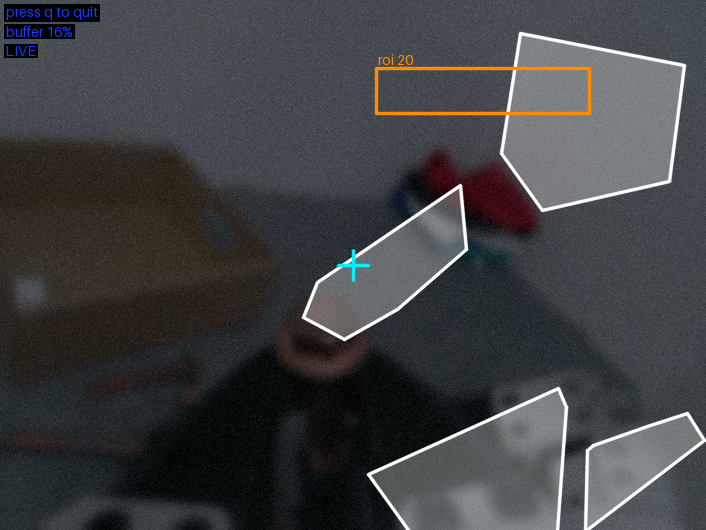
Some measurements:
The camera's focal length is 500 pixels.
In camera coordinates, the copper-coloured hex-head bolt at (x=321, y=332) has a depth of 5 in.
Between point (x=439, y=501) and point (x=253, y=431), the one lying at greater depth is point (x=253, y=431).
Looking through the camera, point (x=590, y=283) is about 28 in away.
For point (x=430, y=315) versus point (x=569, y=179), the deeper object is point (x=569, y=179).
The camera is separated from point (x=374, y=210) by 29 in.
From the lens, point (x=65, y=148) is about 16 in away.
